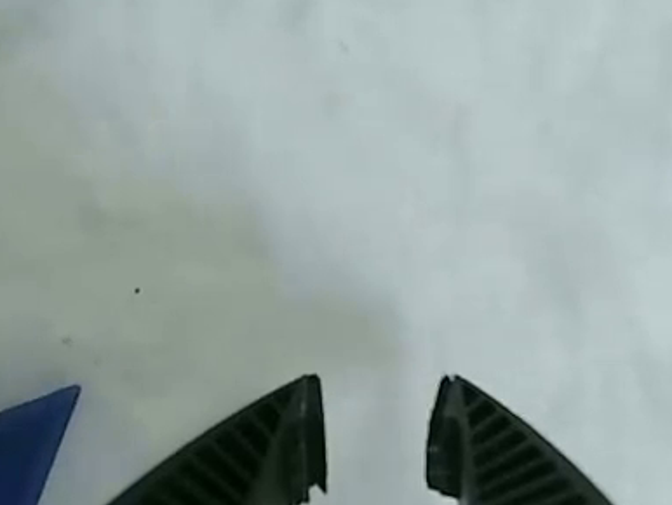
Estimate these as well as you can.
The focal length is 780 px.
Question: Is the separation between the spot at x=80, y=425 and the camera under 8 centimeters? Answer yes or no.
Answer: No.

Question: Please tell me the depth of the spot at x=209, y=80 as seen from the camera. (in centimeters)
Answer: The spot at x=209, y=80 sits about 15.7 centimeters away.

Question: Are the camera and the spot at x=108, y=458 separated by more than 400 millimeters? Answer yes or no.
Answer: No.

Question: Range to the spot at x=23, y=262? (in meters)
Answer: 0.163 meters, roughly.

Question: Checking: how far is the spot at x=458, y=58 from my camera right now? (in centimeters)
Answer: Approximately 15.8 centimeters.

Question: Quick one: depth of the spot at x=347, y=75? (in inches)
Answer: The camera is 6.2 inches from the spot at x=347, y=75.

